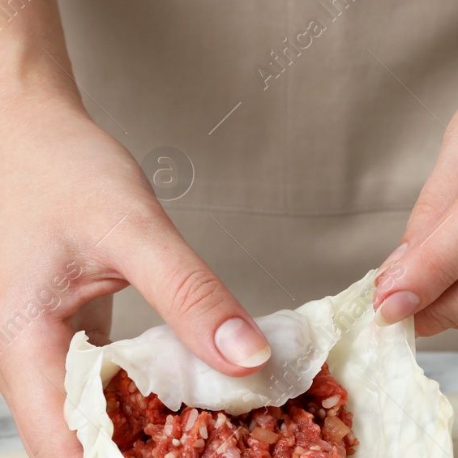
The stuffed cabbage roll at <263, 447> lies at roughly 20.3 inches from the camera.
